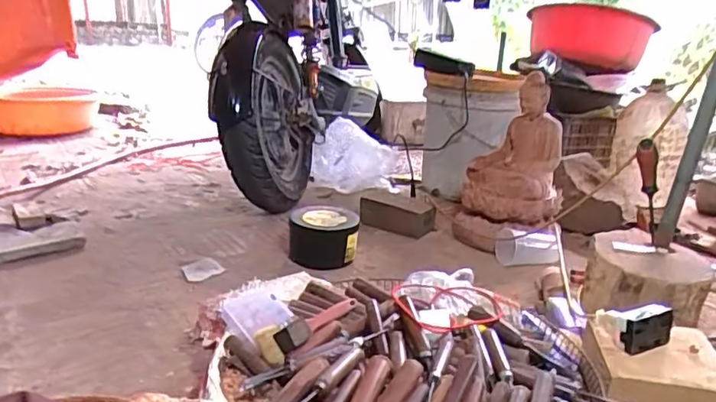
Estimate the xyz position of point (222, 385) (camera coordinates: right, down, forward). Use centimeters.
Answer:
(-16.4, 22.4, 68.8)

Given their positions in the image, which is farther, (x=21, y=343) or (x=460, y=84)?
(x=460, y=84)

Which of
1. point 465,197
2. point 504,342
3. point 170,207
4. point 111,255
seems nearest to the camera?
point 504,342

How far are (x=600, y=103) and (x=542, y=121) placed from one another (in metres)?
0.761

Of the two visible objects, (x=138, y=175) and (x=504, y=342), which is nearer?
(x=504, y=342)

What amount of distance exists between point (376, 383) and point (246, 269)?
594 mm

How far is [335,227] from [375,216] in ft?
0.764

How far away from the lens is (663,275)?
3.085 ft

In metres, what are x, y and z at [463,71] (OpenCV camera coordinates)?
(0.307, -0.378, 1.655)

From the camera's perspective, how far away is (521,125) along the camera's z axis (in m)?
1.376

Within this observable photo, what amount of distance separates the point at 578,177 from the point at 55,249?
1.271m

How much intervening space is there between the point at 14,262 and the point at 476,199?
0.994 metres

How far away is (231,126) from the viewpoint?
128.1 centimetres

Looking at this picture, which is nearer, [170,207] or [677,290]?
[677,290]

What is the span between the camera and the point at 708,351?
745mm

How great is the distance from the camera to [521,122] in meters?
1.377

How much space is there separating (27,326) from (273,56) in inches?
36.56

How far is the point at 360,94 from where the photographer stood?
212.3 centimetres

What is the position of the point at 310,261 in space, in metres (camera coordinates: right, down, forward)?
(-0.100, 0.127, 1.181)

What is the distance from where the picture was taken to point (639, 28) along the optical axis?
2265mm

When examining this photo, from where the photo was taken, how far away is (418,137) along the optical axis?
2.578 meters

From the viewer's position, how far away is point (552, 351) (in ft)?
2.645

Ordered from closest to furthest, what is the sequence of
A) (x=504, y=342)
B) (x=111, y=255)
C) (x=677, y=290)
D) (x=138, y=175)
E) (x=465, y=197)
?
(x=504, y=342), (x=677, y=290), (x=111, y=255), (x=465, y=197), (x=138, y=175)
